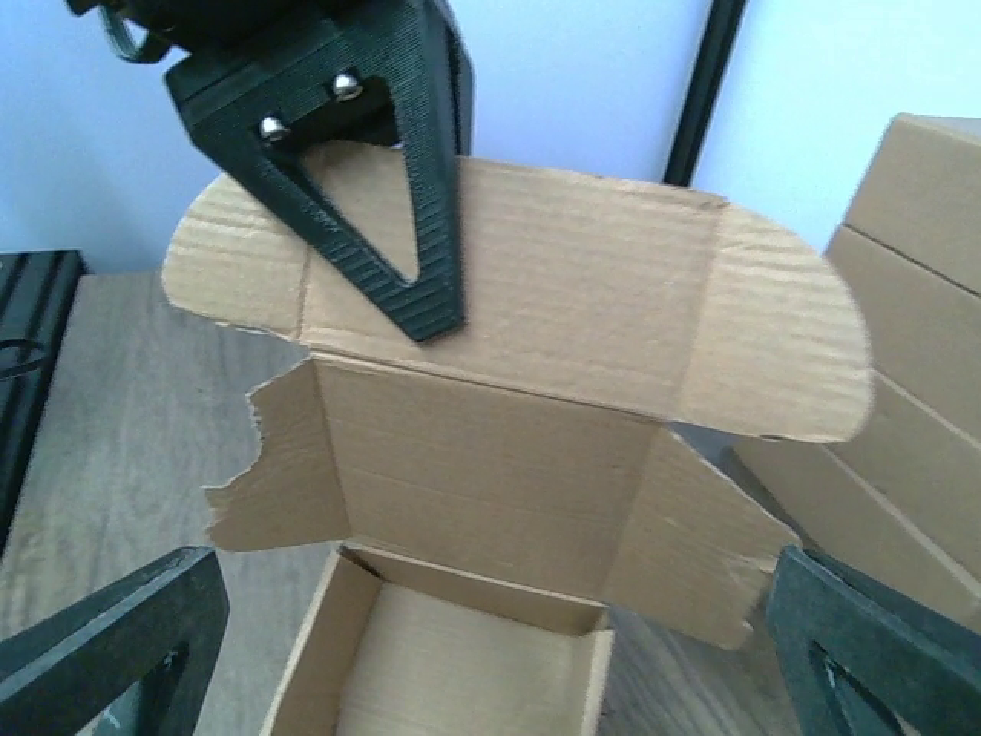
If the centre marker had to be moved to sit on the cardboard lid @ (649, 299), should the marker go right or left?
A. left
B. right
B
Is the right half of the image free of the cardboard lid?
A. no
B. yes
A
